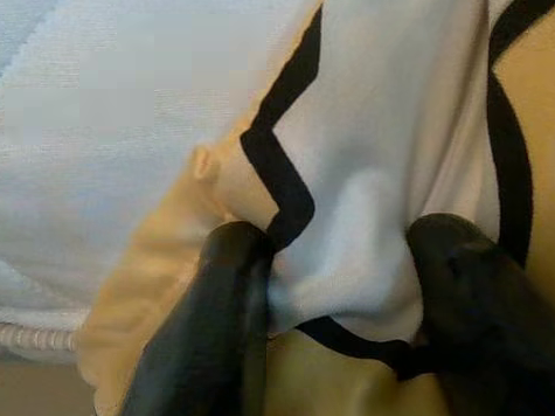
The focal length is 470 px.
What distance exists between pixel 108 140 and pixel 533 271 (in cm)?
9.0

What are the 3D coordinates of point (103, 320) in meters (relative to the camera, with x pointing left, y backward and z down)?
(0.041, -0.115, 0.027)

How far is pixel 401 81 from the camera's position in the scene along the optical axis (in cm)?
8.5

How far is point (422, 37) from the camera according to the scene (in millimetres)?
84

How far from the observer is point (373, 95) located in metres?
0.08

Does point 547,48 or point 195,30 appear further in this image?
point 195,30

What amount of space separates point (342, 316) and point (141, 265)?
47 mm

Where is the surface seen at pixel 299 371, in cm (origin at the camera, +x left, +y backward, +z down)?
(-0.4, -9.4, 3.3)

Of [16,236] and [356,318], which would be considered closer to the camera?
[356,318]

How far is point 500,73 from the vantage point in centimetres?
8.3

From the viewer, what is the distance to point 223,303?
0.07 meters

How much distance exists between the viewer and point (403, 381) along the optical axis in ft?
0.30

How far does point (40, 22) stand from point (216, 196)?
0.05 metres

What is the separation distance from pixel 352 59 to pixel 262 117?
19mm

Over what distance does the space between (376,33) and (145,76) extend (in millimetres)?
49

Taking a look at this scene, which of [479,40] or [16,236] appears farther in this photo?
[16,236]

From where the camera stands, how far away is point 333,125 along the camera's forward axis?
0.08 m

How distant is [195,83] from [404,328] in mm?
64

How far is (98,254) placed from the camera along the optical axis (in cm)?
11.9

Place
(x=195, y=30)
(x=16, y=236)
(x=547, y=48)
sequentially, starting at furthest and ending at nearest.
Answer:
1. (x=16, y=236)
2. (x=195, y=30)
3. (x=547, y=48)

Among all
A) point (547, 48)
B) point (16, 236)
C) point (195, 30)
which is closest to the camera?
point (547, 48)

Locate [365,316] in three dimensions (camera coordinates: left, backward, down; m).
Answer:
(-0.017, -0.089, 0.020)

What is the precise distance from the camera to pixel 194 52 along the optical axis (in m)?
0.10
